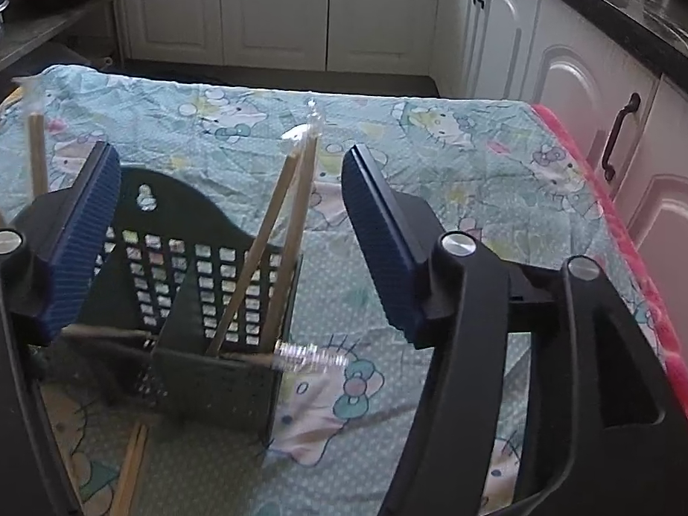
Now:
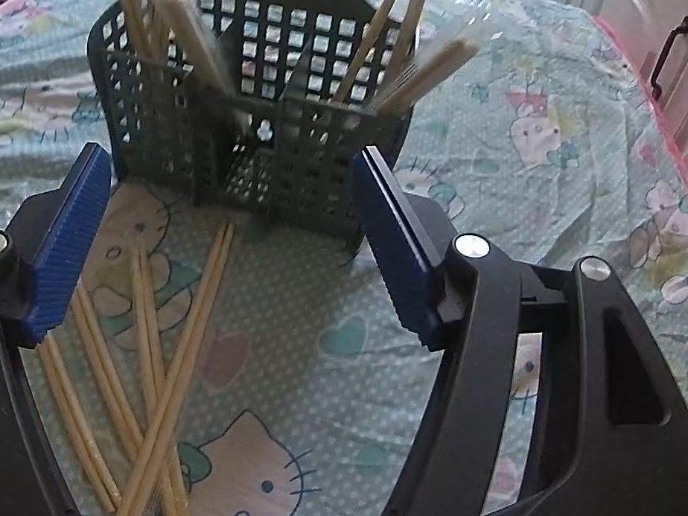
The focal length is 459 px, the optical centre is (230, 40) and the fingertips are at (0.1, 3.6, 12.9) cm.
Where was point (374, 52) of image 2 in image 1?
[260, 273]
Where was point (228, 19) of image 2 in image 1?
[111, 244]
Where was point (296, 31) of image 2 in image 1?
[178, 257]
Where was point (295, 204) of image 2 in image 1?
[202, 404]
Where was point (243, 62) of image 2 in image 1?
[134, 279]
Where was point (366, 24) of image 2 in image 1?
[246, 252]
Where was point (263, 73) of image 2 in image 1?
[155, 288]
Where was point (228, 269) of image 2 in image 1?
[143, 469]
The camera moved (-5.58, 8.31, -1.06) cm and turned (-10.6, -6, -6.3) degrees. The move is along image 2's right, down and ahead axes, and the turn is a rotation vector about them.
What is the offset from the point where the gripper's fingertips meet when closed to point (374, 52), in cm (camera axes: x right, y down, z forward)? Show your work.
Same point in image 1: (260, 273)
Lens distortion: too large to triangulate
Estimated depth ≈ 26.8 cm
Right of the camera ≈ 8.7 cm
Down from the camera ≈ 0.7 cm
From the fingertips = (right, down, depth) - fingertips = (8.7, 0.7, 26.8) - (0.1, 3.6, 12.9) = (8.6, -2.9, 13.9) cm
Between the fingers? no
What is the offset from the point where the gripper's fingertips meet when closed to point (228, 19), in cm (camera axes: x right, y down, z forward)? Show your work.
Same point in image 1: (111, 244)
Lens distortion: too large to triangulate
Estimated depth ≈ 29.5 cm
Right of the camera = (x - centre x) × depth / focal length = (228 - 230) × 29.5 / 459 = -0.1 cm
Down from the camera = (y - centre y) × depth / focal length = (19 - 40) × 29.5 / 459 = -1.3 cm
From the fingertips = (right, down, depth) - fingertips = (-0.1, -1.3, 29.5) - (0.1, 3.6, 12.9) = (-0.2, -4.9, 16.6) cm
Between the fingers? no
